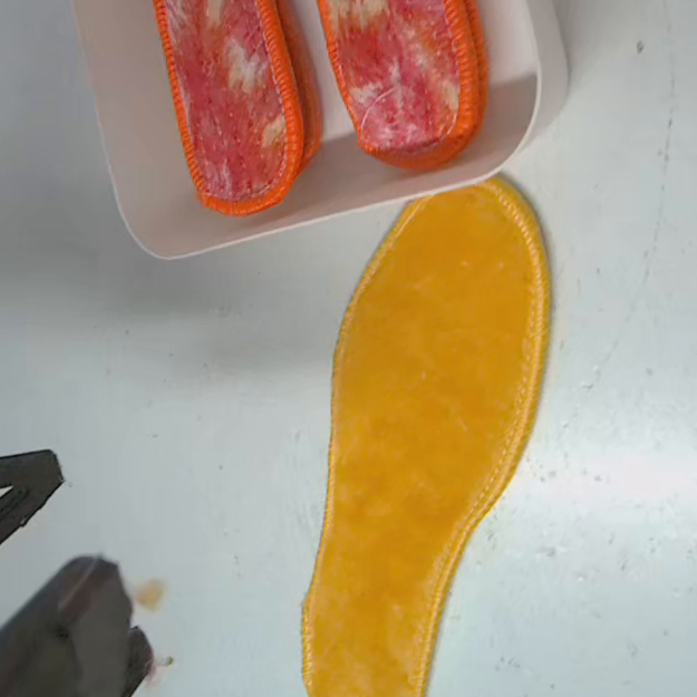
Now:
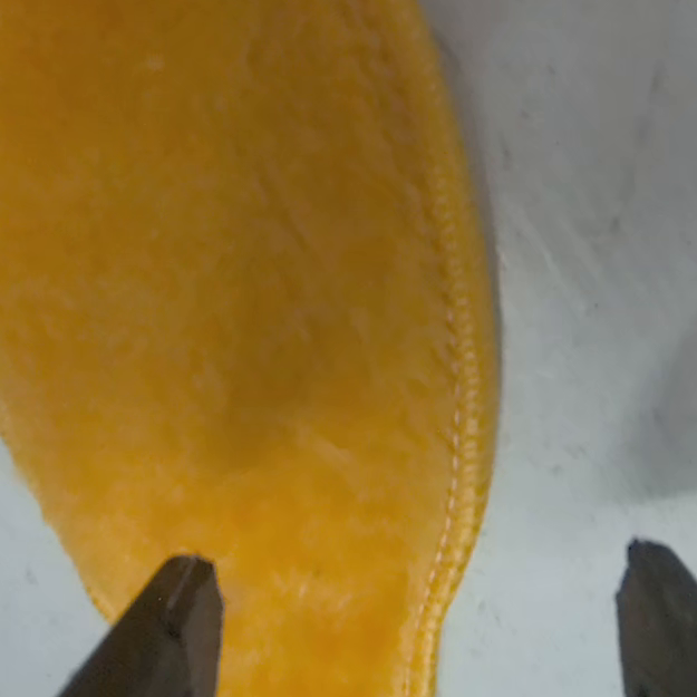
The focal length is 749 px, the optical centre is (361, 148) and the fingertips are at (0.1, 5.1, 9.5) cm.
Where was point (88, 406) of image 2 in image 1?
[357, 404]
